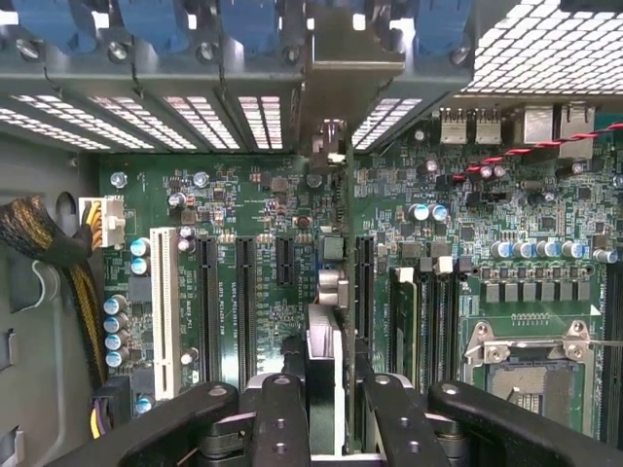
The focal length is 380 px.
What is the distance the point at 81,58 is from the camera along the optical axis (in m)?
0.088

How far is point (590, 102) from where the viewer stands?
177 mm

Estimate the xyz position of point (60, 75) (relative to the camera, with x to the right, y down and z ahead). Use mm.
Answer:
(-59, -38, 89)

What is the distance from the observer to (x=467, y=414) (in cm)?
9.3

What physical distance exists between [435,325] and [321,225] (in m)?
0.083

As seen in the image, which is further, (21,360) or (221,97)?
(21,360)

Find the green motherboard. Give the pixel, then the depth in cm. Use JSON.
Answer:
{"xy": [466, 224], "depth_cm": 20.8}

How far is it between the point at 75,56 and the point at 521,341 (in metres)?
0.235

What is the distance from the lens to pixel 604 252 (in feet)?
0.694

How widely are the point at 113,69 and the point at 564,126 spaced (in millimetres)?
189

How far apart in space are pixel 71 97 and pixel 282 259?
117mm

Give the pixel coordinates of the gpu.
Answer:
(323, 350)

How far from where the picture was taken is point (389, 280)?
20.7cm

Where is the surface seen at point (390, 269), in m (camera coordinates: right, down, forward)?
(0.043, 0.017, 0.206)

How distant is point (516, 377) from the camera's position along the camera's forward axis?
0.696 feet

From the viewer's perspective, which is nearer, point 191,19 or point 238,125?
point 191,19

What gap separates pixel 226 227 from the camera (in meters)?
0.201

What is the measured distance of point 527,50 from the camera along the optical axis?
0.409ft

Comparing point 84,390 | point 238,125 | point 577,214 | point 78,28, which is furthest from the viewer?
point 577,214
